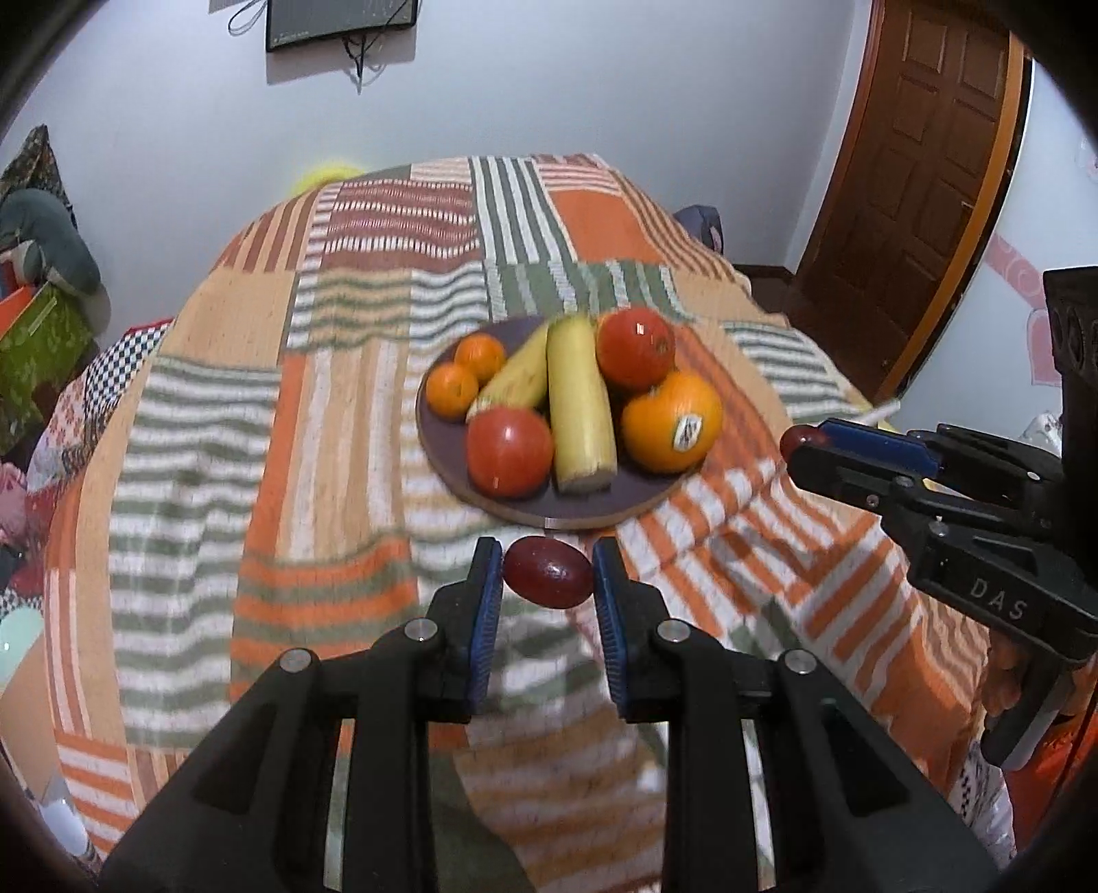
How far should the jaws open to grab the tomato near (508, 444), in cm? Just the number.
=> 5
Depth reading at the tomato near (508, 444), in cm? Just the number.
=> 22
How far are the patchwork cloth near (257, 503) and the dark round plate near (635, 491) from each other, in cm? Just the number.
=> 24
